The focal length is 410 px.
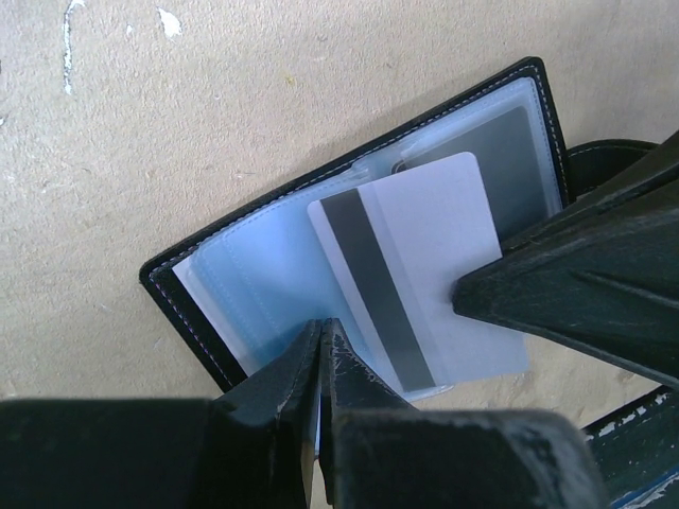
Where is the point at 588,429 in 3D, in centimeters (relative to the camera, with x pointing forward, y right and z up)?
(23.1, 13.8, -9.7)

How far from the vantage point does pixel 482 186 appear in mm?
121

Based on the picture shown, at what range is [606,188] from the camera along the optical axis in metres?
0.123

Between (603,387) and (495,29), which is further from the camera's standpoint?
(603,387)

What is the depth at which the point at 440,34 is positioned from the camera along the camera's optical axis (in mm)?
144

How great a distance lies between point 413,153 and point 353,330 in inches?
2.62

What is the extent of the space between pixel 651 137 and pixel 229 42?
18.9cm

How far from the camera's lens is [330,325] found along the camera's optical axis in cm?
13.4

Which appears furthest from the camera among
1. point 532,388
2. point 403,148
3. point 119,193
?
point 532,388

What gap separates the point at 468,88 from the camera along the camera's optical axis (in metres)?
0.152

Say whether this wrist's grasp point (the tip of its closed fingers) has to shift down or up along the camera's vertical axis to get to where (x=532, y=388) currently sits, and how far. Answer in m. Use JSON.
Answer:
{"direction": "down", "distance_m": 0.041}

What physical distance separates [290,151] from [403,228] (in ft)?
0.151

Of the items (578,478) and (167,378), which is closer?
(578,478)

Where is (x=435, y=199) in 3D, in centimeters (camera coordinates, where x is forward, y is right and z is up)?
(12.3, 2.7, 1.7)

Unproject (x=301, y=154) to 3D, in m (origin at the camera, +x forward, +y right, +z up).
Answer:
(0.139, -0.014, 0.035)

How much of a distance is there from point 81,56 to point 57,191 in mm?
38

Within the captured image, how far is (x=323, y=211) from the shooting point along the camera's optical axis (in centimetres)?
13.1

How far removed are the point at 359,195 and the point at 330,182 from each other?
17 millimetres

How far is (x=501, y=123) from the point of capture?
0.151 metres

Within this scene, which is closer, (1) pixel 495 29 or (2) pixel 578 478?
(2) pixel 578 478

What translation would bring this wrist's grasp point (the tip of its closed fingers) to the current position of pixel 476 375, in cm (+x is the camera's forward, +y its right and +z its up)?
(0.2, 5.6, -1.8)

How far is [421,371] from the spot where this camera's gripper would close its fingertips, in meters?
0.041

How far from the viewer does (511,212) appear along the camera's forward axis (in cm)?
16.0

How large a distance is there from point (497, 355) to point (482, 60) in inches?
4.25

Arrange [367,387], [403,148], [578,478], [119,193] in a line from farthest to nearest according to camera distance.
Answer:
[403,148] > [119,193] > [367,387] > [578,478]

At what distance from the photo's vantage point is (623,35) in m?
0.169

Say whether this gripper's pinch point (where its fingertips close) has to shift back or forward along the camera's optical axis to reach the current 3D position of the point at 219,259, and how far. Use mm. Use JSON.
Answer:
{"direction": "back", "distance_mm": 19}
